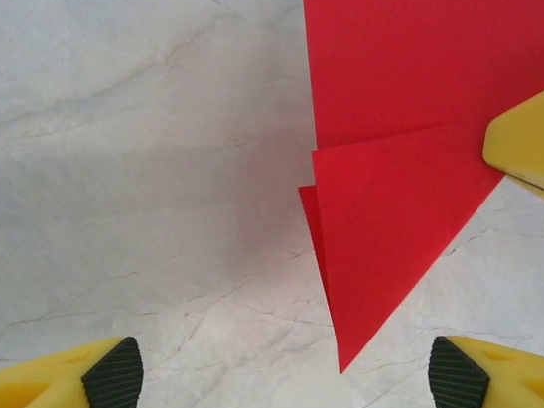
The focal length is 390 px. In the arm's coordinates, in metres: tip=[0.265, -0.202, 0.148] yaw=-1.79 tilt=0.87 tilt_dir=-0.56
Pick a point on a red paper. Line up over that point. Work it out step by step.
Red paper: at (429, 52)
Where the gripper would land: (193, 354)
Offset right in the image ≈ 0.060 m
Offset up in the image ≈ 0.108 m
Image right, in the arm's axes = (cos(yaw), sin(yaw)) = (cos(-1.79), sin(-1.79)) = (-0.217, -0.976)
Image up, in the arm's axes = (-sin(yaw), cos(yaw)) = (0.976, -0.217)
Move = offset right × image right + offset up × image up = 0.060 × (-0.217, -0.976) + 0.108 × (0.976, -0.217) = (0.092, -0.082) m
Goal = tip + move = (0.265, -0.202) + (0.092, -0.082) = (0.357, -0.284) m
Distance to move = √(0.092² + (-0.082)²) = 0.123 m
Lined up before moving (within 0.02 m)? 0.123 ≥ 0.02, so no
